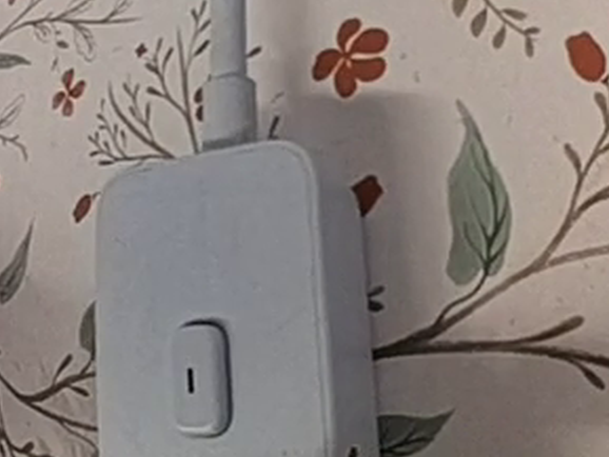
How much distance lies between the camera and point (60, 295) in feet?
0.60

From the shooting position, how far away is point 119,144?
17.7 cm

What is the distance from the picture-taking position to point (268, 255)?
4.36 inches

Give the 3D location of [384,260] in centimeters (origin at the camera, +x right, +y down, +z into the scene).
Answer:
(1.5, 0.6, 13.1)

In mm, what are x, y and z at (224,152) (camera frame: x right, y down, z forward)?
(-13, -12, 117)

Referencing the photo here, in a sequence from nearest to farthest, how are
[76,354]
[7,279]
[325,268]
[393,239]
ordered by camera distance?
[325,268]
[393,239]
[76,354]
[7,279]

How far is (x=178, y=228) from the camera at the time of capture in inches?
4.66

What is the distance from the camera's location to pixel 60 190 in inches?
7.44

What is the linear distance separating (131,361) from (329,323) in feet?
0.12

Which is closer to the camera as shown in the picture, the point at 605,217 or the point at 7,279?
the point at 605,217

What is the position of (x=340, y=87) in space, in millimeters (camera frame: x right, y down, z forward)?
(7, -28, 142)

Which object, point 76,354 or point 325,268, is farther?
point 76,354

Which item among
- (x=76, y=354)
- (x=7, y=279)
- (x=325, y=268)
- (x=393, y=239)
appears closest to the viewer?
(x=325, y=268)

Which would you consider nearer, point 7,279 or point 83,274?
point 83,274

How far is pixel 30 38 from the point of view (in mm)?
210

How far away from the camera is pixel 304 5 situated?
15.0 cm

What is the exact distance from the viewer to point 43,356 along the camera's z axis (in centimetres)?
18.3

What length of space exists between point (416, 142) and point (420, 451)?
2.21 inches

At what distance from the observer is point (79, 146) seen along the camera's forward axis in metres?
0.19

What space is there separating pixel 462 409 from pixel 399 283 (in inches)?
1.00

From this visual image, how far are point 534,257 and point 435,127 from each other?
1.21 inches

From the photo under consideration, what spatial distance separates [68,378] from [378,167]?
0.325ft

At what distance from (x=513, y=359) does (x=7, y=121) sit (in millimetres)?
168
